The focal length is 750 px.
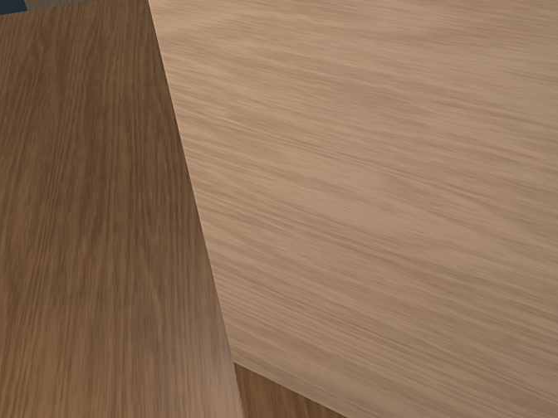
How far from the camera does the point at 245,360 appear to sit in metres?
0.600

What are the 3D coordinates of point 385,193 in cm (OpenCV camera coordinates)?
(5.7, -0.8, 40.1)

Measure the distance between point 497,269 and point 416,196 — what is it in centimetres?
5.6

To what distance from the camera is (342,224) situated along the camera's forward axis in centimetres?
43.6

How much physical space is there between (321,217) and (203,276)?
279mm

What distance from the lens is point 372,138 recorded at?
0.384 m

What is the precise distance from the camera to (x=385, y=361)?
0.488 metres

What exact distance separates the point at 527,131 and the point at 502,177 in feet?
0.096

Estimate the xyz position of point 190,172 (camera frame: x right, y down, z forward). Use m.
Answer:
(-0.058, -0.024, 0.497)

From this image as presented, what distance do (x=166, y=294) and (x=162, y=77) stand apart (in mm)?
428

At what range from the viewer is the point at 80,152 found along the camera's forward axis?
0.896m

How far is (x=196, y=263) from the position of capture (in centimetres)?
71.5

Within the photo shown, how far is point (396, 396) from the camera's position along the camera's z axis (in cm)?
50.3

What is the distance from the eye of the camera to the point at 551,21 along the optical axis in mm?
292

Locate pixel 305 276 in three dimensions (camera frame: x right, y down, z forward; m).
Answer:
(0.017, 0.044, 0.487)

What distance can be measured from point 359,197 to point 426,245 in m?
0.045

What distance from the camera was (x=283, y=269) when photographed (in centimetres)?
49.7
